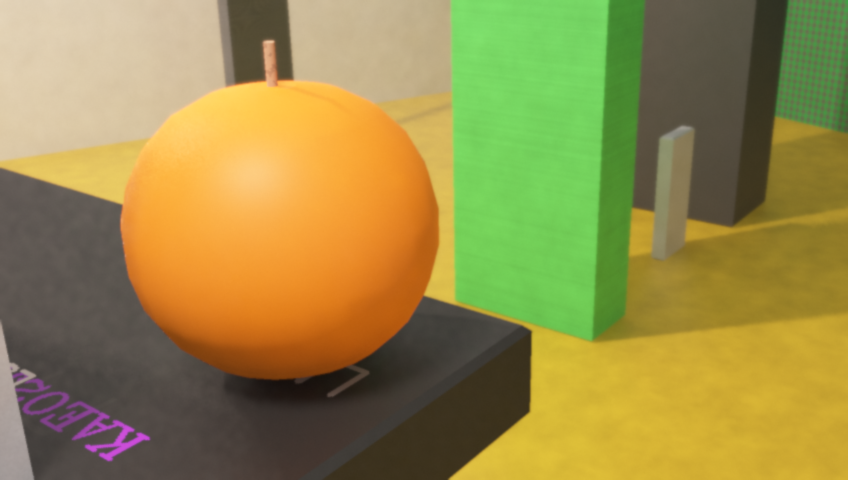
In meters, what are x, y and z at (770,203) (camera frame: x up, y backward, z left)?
(0.097, -2.464, -0.921)

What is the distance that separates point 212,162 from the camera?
0.641 feet

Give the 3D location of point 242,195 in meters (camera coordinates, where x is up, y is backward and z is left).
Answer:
(0.009, -0.192, 0.038)

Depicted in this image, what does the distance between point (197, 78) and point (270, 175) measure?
323.0 cm

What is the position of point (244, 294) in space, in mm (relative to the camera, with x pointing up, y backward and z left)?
(-11, -194, 38)

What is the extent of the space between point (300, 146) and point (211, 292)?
36 mm

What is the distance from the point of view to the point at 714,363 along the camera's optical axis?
1669 millimetres

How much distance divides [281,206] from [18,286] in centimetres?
13.8

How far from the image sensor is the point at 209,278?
0.194 meters

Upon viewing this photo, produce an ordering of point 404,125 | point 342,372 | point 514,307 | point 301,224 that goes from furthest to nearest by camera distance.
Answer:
1. point 404,125
2. point 514,307
3. point 342,372
4. point 301,224

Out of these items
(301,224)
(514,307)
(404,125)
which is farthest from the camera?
(404,125)

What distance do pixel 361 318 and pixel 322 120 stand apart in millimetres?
44

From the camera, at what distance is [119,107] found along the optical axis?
10.399ft

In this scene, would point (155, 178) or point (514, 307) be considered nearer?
point (155, 178)

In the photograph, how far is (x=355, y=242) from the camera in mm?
197

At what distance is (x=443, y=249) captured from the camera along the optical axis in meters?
2.212

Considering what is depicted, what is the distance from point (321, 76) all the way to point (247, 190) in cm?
340.8

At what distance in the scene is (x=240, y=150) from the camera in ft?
0.641

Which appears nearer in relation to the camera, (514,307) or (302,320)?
(302,320)

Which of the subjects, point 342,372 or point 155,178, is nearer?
point 155,178

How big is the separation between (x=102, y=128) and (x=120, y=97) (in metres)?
0.122

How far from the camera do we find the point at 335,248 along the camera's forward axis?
19.5cm

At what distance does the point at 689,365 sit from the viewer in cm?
166.4
